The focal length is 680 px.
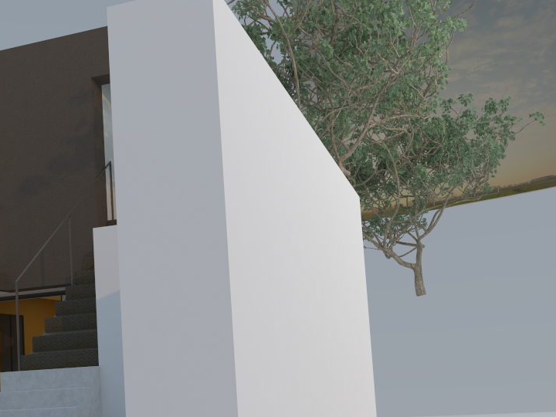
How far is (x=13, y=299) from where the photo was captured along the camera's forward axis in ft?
35.7

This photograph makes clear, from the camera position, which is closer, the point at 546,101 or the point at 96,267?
the point at 96,267

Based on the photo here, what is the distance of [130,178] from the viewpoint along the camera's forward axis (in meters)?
2.89

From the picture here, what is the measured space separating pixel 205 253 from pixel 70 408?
455cm

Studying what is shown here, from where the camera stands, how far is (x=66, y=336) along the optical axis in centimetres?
776

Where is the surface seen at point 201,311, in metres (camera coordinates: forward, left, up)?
(2.69, 0.30, -0.41)

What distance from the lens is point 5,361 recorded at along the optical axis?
1150cm

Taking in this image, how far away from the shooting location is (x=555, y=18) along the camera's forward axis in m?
19.2

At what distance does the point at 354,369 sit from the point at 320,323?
51.9 inches

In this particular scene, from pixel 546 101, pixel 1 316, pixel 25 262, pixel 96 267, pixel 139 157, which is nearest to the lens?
pixel 139 157

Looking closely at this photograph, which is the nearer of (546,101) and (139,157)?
(139,157)

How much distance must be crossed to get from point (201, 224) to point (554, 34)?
18.7 m

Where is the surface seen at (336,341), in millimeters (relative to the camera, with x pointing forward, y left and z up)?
(4804, -418, -946)

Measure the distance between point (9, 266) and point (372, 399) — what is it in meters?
6.33

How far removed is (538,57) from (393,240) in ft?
22.7

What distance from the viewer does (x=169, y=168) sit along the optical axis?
9.34ft

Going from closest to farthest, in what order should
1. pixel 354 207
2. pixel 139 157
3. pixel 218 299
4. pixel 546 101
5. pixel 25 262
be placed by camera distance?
pixel 218 299
pixel 139 157
pixel 354 207
pixel 25 262
pixel 546 101

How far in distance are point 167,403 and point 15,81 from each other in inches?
364

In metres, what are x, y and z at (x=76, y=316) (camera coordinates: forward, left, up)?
(8.07, 2.44, -1.29)

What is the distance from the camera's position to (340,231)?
18.2 ft

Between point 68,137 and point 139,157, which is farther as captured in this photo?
point 68,137

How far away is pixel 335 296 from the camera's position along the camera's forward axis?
4.98 m

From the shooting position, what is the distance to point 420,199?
52.6ft
